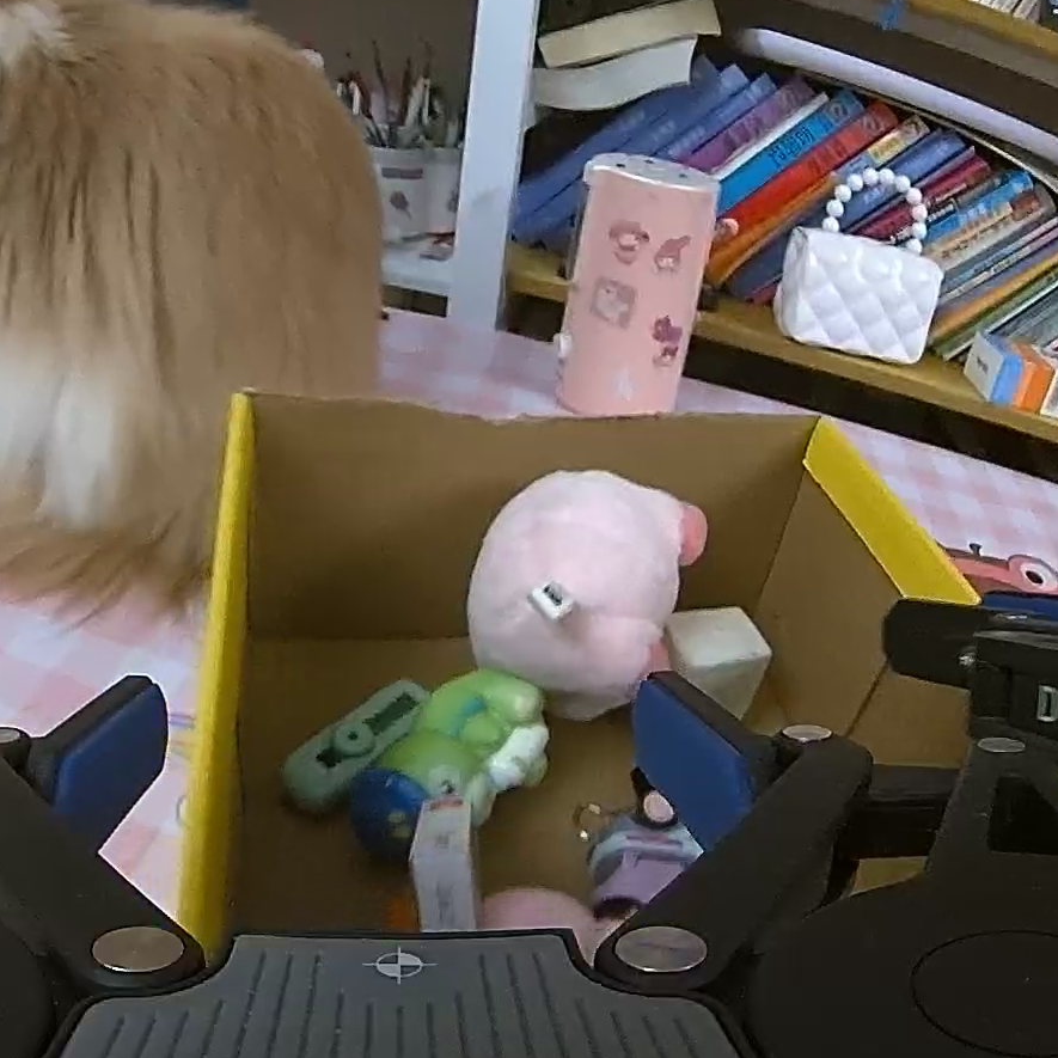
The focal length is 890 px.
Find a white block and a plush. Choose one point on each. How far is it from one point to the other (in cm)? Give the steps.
White block: at (715, 648), depth ≈ 31.1 cm
Plush: at (576, 573), depth ≈ 27.3 cm
Difference in the image plane ≈ 7.0 cm
Depth difference = 31.1 - 27.3 = 3.8 cm
Straight-line distance = √(difference in the image plane² + depth difference²) = √(7.0² + 3.8²) = 8.0 cm
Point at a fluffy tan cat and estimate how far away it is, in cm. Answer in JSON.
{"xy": [98, 206], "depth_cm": 33.9}
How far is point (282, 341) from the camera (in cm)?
38.1
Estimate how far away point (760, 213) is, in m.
0.64
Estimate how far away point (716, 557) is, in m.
0.37
